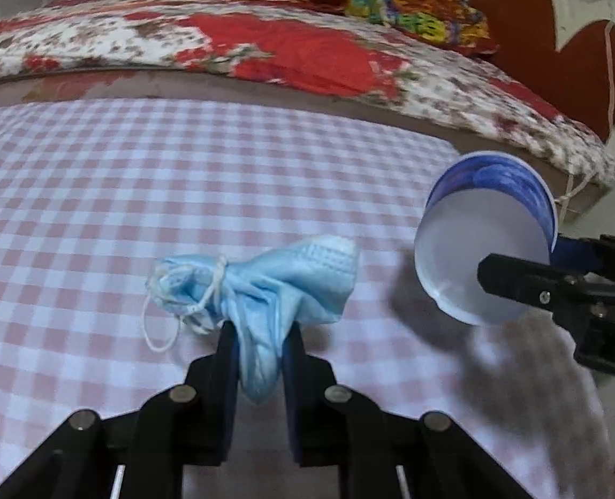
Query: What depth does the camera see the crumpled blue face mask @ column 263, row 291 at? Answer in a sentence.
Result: The camera is 10.8 centimeters from the crumpled blue face mask @ column 263, row 291.
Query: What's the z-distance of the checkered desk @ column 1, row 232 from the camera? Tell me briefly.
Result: Estimated at 16.7 centimeters.
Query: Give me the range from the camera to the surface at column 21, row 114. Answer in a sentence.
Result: It's 27.2 centimeters away.
